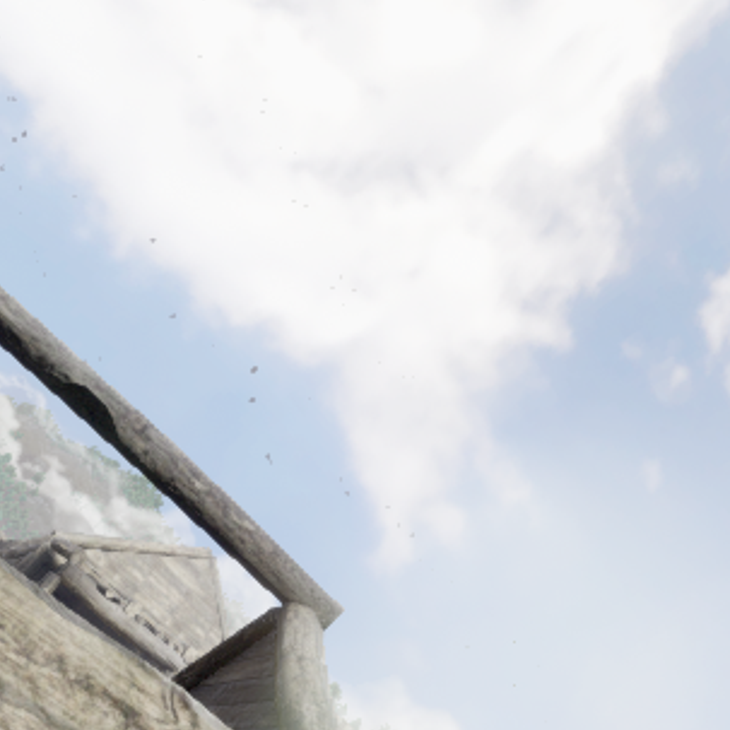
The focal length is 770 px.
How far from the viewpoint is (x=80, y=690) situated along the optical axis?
3262mm

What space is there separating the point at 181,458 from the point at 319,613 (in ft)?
7.45

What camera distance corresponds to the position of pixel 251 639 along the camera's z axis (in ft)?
28.4

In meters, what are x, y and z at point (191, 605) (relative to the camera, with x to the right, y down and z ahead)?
(-5.69, 8.37, 26.50)

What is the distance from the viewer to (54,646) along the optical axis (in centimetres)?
328

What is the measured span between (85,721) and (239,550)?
539 centimetres

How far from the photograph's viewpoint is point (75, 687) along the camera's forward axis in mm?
3258

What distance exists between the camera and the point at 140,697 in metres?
3.36

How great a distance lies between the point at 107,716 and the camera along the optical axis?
10.7 feet

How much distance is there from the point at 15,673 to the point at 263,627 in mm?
5701

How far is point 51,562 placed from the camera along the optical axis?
77.4ft

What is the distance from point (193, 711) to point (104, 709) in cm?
38

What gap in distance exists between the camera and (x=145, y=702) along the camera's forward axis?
3364mm

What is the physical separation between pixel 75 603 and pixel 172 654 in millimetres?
3271

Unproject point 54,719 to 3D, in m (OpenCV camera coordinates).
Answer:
(-1.22, 1.45, 3.17)

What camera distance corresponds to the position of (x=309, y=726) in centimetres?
527

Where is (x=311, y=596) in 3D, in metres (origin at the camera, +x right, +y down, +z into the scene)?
(-0.55, 2.66, 8.61)
